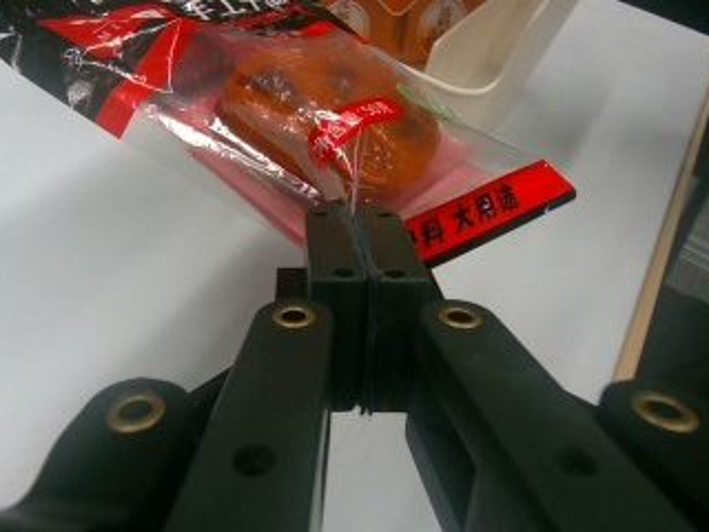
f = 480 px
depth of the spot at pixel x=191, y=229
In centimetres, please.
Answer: 23.3 centimetres
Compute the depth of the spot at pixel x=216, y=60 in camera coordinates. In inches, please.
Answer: 5.2 inches
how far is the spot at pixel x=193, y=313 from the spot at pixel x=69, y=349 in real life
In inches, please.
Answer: 2.0 inches
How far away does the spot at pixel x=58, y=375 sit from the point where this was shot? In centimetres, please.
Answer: 18.1 centimetres
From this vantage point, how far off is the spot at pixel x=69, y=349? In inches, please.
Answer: 7.4 inches
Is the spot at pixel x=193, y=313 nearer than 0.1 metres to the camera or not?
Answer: nope
